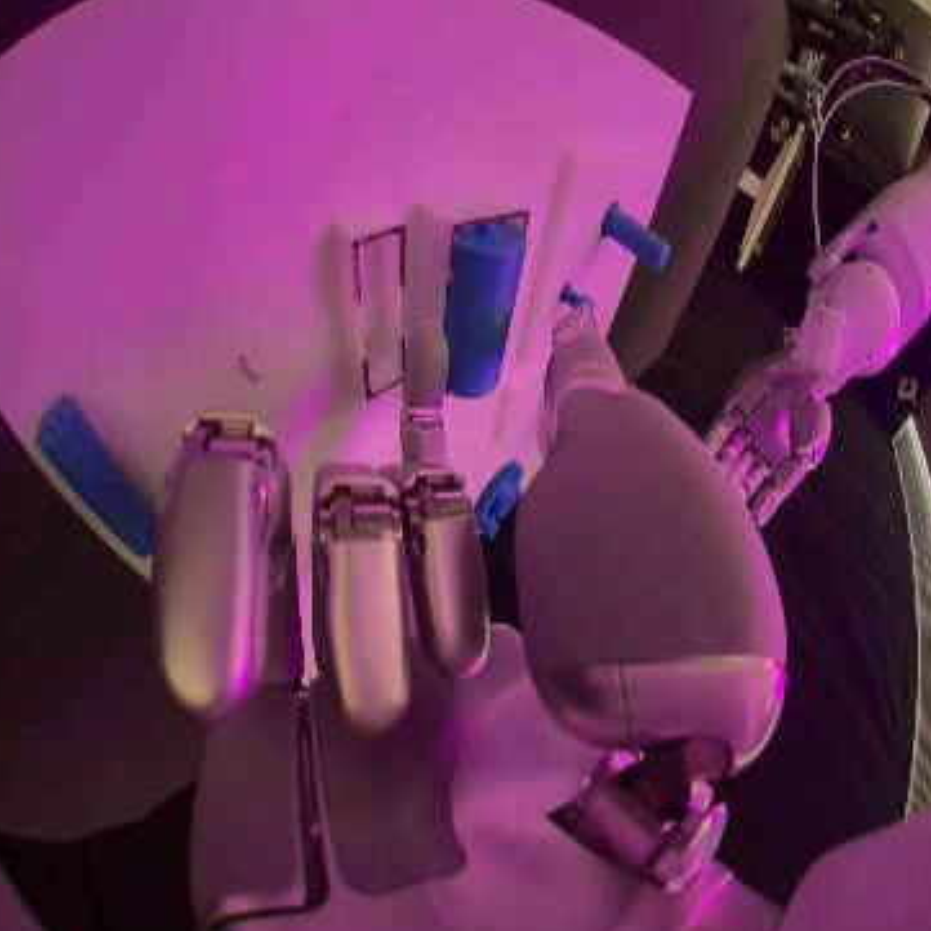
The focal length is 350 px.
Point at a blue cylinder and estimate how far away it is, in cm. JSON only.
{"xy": [488, 256], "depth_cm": 11.8}
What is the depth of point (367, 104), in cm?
8.2
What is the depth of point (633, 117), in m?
0.17
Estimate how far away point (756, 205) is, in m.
1.11
